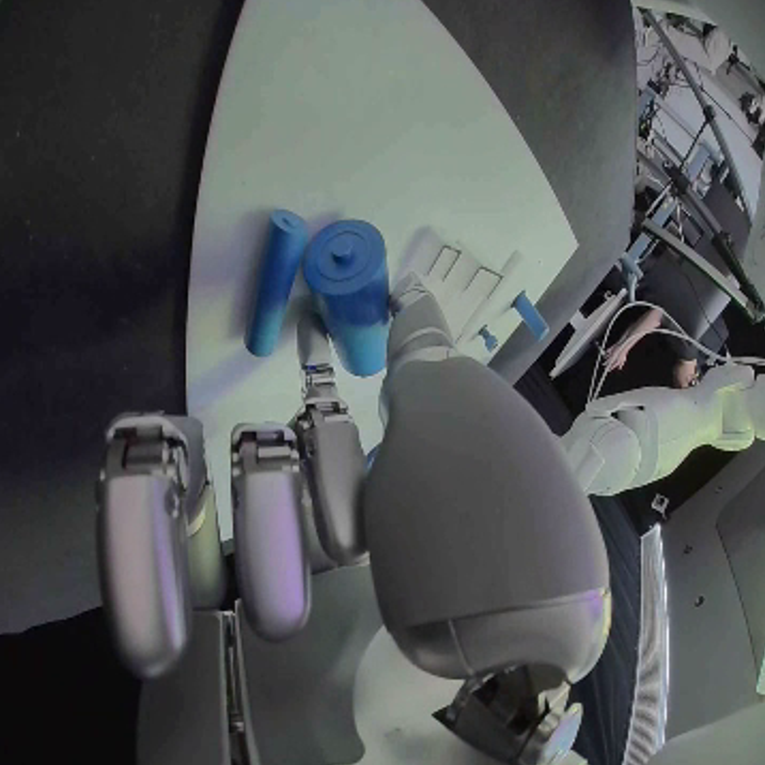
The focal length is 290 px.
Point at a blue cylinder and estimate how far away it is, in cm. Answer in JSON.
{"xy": [287, 233], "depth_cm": 9.1}
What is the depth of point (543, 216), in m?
0.201
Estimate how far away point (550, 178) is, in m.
0.170
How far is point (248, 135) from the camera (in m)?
0.069
